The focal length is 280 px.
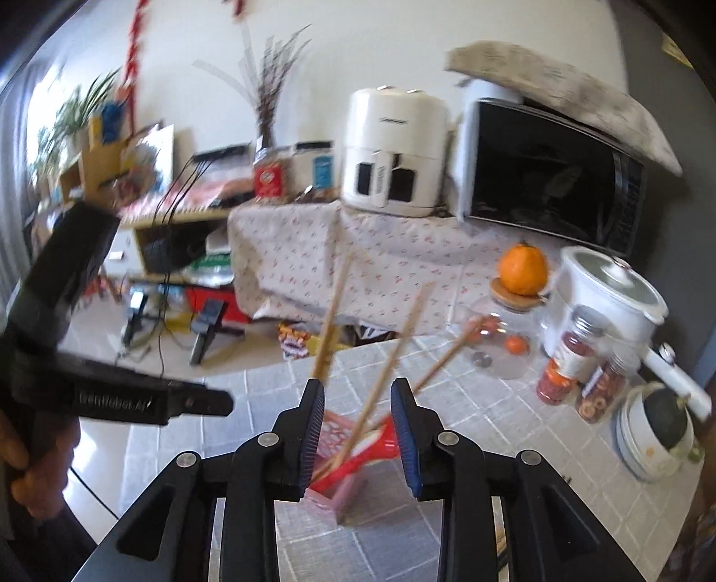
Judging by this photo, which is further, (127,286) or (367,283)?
(127,286)

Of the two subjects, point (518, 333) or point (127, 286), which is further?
point (127, 286)

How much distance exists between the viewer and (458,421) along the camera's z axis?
0.316m

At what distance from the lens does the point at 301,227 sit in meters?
0.641

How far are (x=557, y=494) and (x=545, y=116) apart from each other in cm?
59.5

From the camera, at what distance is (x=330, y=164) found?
60.7cm

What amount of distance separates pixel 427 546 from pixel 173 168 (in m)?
1.346

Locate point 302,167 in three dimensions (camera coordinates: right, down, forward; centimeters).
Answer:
(-13.2, -29.9, 61.6)

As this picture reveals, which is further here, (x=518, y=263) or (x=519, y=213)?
(x=519, y=213)

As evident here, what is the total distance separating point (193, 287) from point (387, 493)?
0.894 metres

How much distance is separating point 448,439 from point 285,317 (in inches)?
26.87

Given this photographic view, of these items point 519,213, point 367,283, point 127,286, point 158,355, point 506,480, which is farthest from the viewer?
point 127,286

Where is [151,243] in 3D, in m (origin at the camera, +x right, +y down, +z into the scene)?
(-0.754, -0.194, 0.803)

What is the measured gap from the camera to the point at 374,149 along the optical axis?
0.539m

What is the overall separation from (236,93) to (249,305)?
0.758 meters

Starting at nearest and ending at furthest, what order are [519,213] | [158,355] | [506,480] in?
[506,480], [519,213], [158,355]

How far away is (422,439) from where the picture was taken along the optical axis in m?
0.078

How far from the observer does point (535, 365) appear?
397 millimetres

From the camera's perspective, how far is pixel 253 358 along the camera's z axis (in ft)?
2.549

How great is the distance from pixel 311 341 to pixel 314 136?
0.636 meters

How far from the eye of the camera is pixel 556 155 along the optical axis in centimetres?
40.1

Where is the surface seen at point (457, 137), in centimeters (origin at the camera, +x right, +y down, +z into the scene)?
(21.7, -34.5, 52.5)

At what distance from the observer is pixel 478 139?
1.415 ft
